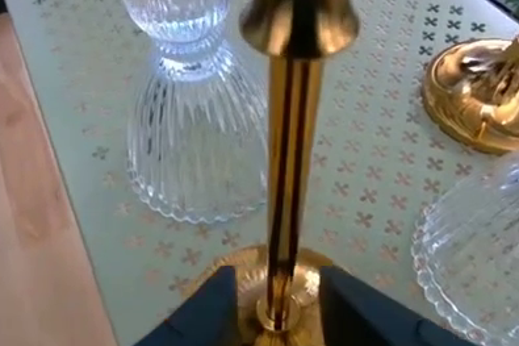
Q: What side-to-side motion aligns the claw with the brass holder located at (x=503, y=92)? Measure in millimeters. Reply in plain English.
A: 95 mm to the right to line up with the brass holder located at (x=503, y=92).
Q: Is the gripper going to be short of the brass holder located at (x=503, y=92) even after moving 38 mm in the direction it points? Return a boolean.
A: True
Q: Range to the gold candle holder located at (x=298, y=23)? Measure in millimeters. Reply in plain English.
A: 53 mm or so.
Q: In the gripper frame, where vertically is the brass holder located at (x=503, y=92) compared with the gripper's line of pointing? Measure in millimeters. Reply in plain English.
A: Roughly 43 mm up.
